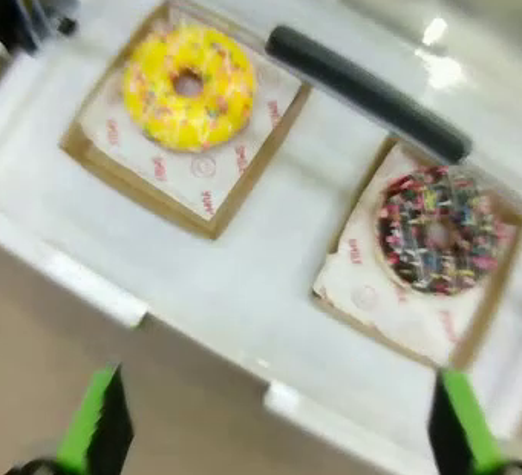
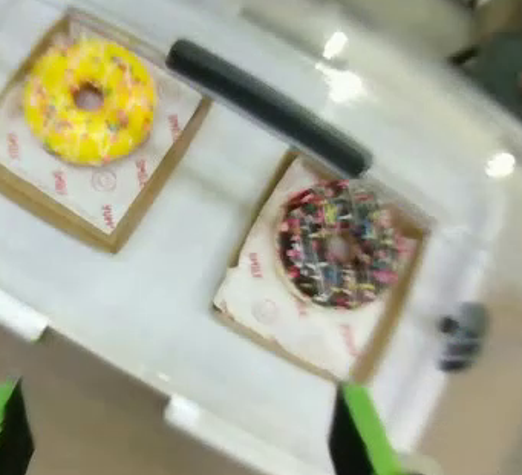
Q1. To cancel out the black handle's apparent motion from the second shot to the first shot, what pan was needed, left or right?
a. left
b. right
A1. b

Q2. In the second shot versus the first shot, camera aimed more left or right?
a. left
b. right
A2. b

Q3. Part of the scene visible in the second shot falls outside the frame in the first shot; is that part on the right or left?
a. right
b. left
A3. a

